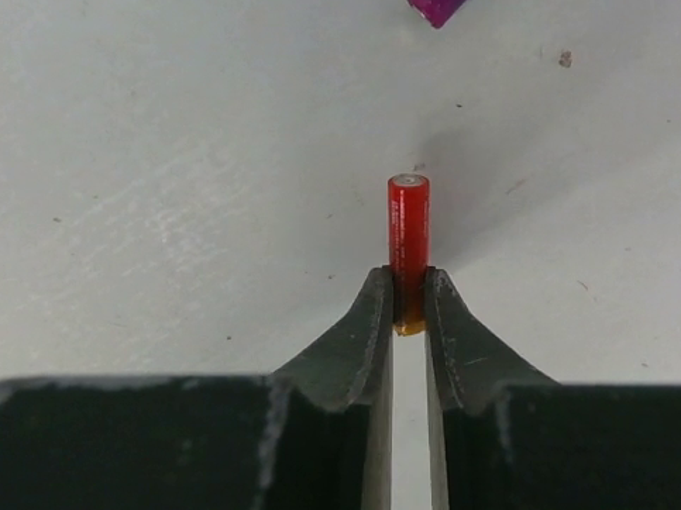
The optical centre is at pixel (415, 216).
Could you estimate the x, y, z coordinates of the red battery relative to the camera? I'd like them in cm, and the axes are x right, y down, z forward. (-0.2, 0.1, 13.5)
